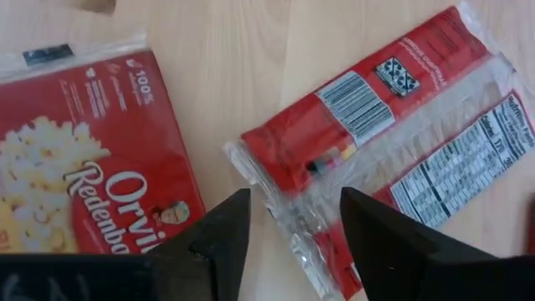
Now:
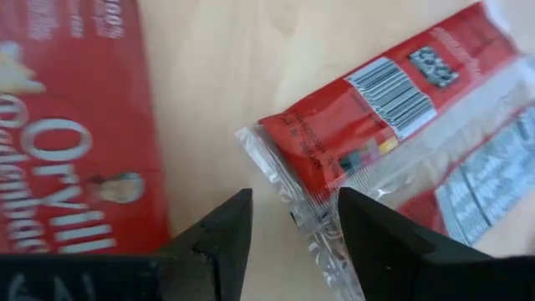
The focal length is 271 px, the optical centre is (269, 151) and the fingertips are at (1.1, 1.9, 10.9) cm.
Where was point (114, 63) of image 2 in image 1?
[153, 122]
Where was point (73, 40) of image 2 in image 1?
[123, 112]
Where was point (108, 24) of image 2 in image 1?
[142, 94]
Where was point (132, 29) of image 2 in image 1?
[160, 93]
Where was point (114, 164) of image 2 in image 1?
[165, 196]
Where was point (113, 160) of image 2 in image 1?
[164, 194]
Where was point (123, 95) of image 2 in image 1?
[162, 145]
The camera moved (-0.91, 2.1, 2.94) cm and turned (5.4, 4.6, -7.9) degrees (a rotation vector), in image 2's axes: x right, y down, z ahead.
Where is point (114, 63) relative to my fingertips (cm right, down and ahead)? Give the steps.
Match in image 1: (153, 122)
Lens distortion: small
Corrected for the turn = (153, 122) rotated by (-5.4, -4.6, 7.9) degrees = (131, 129)
Disparity in y = 129 - 63 = 66 px
Pixels from centre = 129 - 151 = -22 px
Depth = (focal length * move down - pixels from centre * move ahead) / disparity = (271 * 2.1 - (-22) * 2.94) / 66 = (569.1 - (-64.68)) / 66 = 633.78 / 66 = 9.6 cm
Right of the camera = (x - centre x) * depth / focal length = (114 - 269) * 9.6 / 271 = -5.5 cm
Down from the camera = (y - centre y) * depth / focal length = (63 - 151) * 9.6 / 271 = -3.1 cm
Offset = (right, down, depth) - fingertips = (-5.5, -3.1, 9.6) - (1.1, 1.9, 10.9) = (-6.6, -5.0, -1.3) cm
Is that point where the fingertips would close? no
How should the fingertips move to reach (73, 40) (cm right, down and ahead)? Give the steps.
Match in image 1: (123, 112)
Lens distortion: small
Corrected for the turn = (123, 112) rotated by (-5.4, -4.6, 7.9) degrees = (101, 115)
Disparity in y = 115 - 40 = 75 px
Pixels from centre = 115 - 151 = -36 px
Depth = (focal length * move down - pixels from centre * move ahead) / disparity = (271 * 2.1 - (-36) * 2.94) / 75 = (569.1 - (-105.84)) / 75 = 674.94 / 75 = 9.0 cm
Right of the camera = (x - centre x) * depth / focal length = (73 - 269) * 9.0 / 271 = -6.5 cm
Down from the camera = (y - centre y) * depth / focal length = (40 - 151) * 9.0 / 271 = -3.7 cm
Offset = (right, down, depth) - fingertips = (-6.5, -3.7, 9.0) - (1.1, 1.9, 10.9) = (-7.6, -5.6, -1.9) cm
Is that point where the fingertips would close? no
